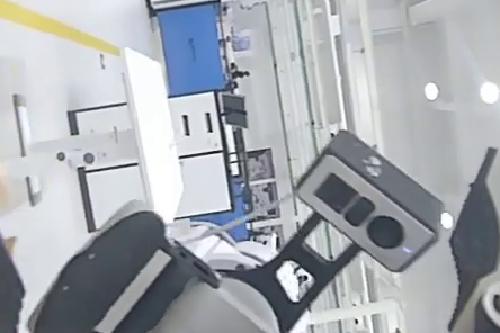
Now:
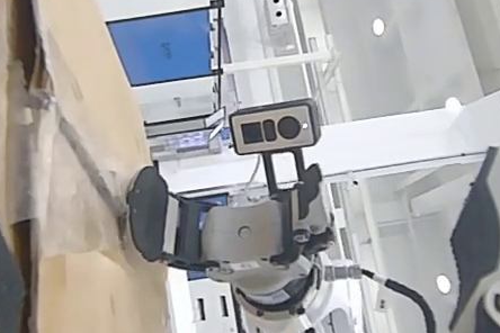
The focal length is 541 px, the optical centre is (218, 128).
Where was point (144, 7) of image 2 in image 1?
out of view
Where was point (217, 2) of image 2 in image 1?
out of view
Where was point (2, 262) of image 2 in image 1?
on the gripper
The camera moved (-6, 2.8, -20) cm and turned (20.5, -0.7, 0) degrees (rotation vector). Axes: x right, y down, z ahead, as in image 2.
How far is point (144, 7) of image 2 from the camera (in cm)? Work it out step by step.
Match in image 1: out of view, so can't triangulate
Estimated depth ≈ 390.3 cm
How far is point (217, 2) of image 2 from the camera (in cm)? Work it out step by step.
Match in image 1: out of view, so can't triangulate
Estimated depth ≈ 391.5 cm
